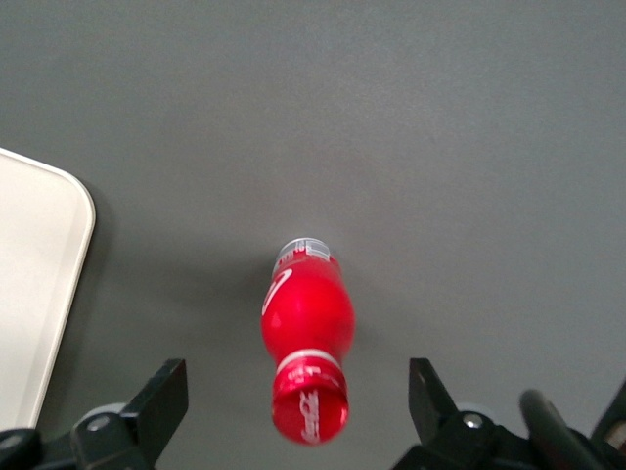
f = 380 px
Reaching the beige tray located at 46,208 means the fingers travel 19.7cm left, 5.7cm up and 13.6cm forward.
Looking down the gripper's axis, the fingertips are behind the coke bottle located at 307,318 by 1.3cm.
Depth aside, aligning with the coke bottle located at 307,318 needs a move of 0.5cm right and 1.5cm up.
